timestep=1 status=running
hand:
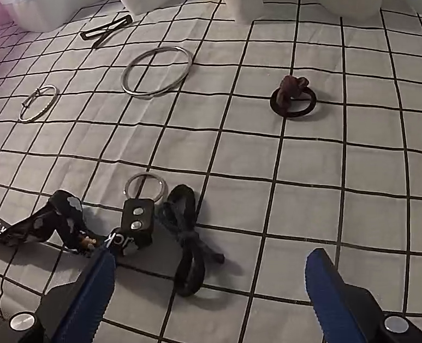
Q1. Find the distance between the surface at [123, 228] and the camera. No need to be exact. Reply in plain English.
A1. Somewhere near 212 millimeters.

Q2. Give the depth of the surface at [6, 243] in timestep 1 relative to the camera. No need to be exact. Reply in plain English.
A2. Close to 237 millimeters.

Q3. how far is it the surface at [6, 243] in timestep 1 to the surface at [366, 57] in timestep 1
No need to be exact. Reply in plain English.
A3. Estimated: 358 millimeters.

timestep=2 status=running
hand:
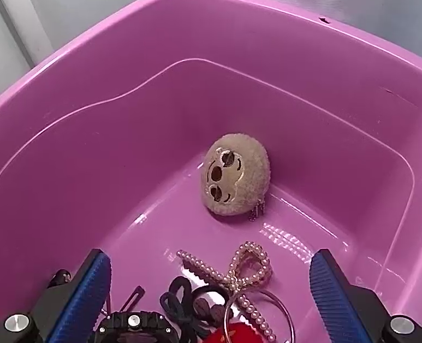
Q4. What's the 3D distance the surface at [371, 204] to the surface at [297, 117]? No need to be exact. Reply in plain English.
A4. Approximately 91 millimeters.

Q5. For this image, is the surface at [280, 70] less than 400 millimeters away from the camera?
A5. yep

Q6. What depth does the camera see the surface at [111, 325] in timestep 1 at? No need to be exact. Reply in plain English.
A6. 194 millimeters from the camera.

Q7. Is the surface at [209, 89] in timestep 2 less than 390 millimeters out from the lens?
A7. yep

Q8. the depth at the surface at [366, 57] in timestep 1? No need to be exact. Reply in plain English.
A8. The depth is 277 millimeters.

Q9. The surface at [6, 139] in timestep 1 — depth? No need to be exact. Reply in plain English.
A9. Estimated at 318 millimeters.

